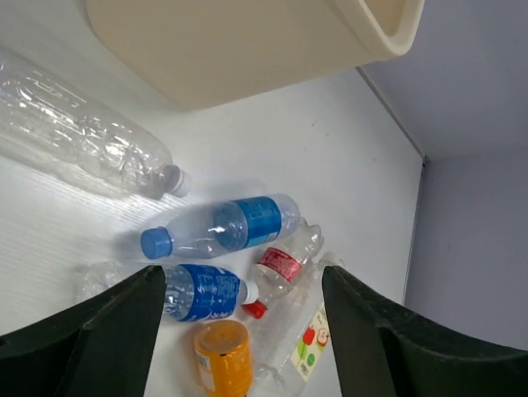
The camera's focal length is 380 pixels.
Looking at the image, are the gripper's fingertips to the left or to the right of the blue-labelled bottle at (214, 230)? Right.
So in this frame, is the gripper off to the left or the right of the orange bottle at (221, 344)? Right.
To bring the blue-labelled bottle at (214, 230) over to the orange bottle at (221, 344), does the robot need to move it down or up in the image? Down.
